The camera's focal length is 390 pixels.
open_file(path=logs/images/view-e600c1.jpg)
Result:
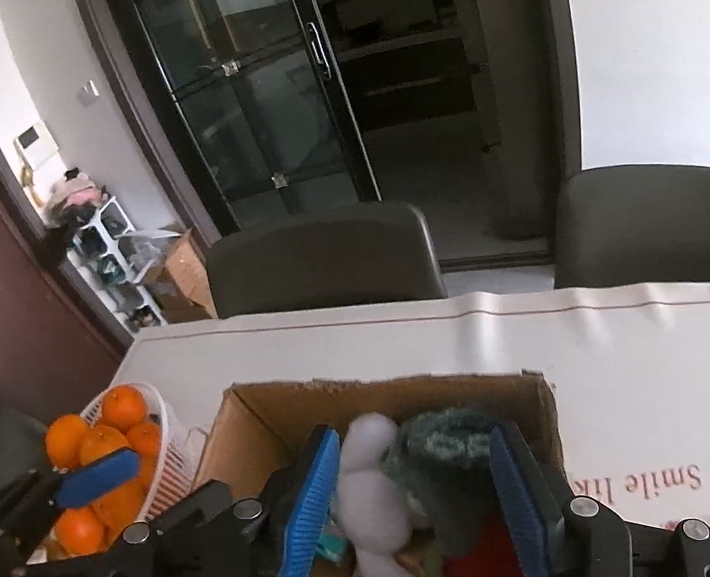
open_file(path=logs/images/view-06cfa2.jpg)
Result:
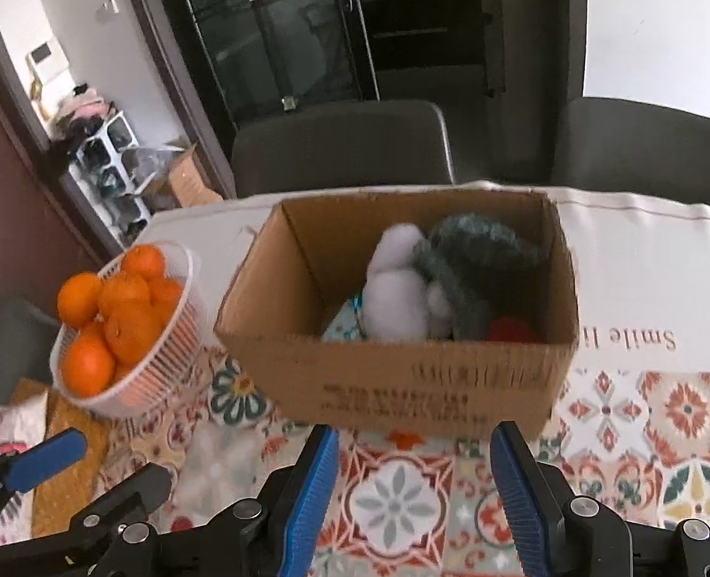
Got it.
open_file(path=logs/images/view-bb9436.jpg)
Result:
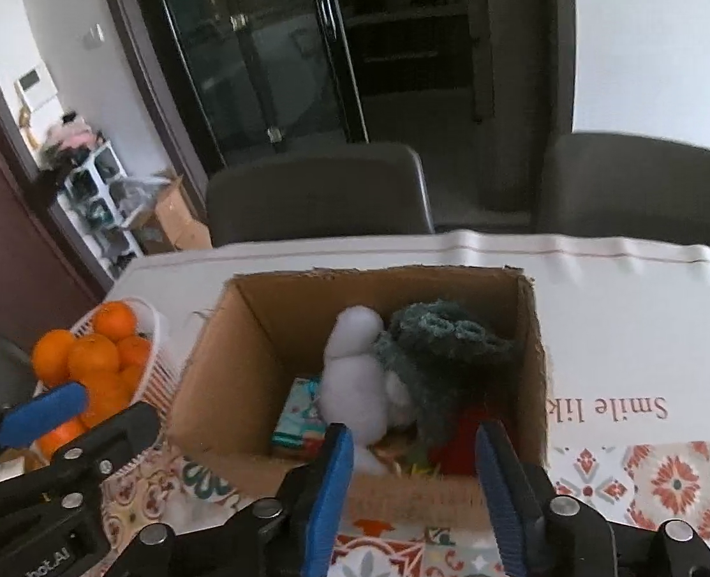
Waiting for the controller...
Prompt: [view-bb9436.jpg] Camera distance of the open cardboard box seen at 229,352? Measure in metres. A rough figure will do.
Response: The depth is 0.31 m.

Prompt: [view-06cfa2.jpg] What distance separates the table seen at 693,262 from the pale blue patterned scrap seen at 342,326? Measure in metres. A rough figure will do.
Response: It comes to 0.44 m.

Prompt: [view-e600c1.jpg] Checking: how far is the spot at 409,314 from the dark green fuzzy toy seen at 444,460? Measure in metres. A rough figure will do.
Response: About 0.30 m, straight-line.

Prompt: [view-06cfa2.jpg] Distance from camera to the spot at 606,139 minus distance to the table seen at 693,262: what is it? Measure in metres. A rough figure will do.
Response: By about 0.11 m.

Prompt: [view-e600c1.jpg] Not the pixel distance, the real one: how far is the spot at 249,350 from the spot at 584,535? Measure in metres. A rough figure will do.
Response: About 0.54 m, straight-line.

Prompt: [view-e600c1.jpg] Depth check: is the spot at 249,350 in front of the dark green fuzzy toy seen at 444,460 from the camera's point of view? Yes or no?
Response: no

